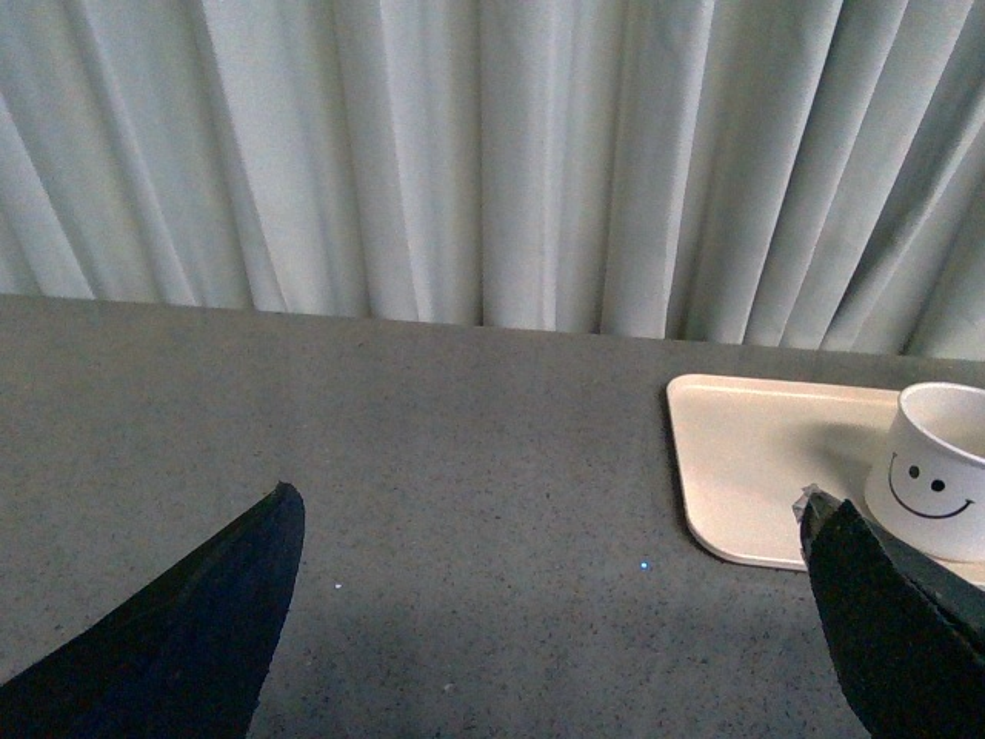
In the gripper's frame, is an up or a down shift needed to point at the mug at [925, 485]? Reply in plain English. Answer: For pointing at the mug at [925, 485], the required vertical shift in the gripper frame is down.
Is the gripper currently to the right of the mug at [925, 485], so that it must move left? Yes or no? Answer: No.
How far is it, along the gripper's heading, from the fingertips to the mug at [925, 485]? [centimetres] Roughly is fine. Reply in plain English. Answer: Projected onto the approach axis, the distance from the fingertips to the mug at [925, 485] comes to 22 centimetres.
